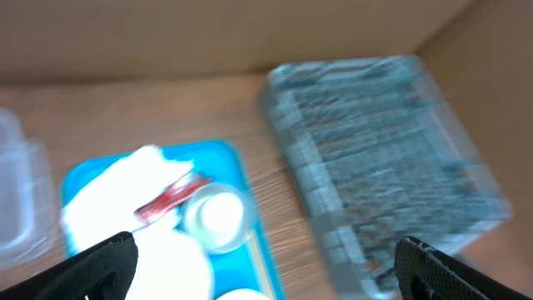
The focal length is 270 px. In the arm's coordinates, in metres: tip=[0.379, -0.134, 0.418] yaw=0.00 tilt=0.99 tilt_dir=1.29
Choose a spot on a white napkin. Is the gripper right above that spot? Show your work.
White napkin: at (175, 272)
Where the gripper would land: (167, 279)
Error right in the image ≈ 0.010 m
Error up in the image ≈ 0.011 m
Image right, in the arm's axes = (cos(yaw), sin(yaw)) = (cos(0.00), sin(0.00)) = (1.000, 0.000)
Image up, in the arm's axes = (-sin(yaw), cos(yaw)) = (0.000, 1.000)
Move = error right × image right + error up × image up = 0.010 × (1.000, 0.000) + 0.011 × (0.000, 1.000) = (0.010, 0.011) m
Goal = tip + move = (0.379, -0.134) + (0.010, 0.011) = (0.389, -0.123) m
Distance to move = √(0.010² + 0.011²) = 0.015 m
Lined up (within 0.02 m)? 0.015 < 0.02, so yes
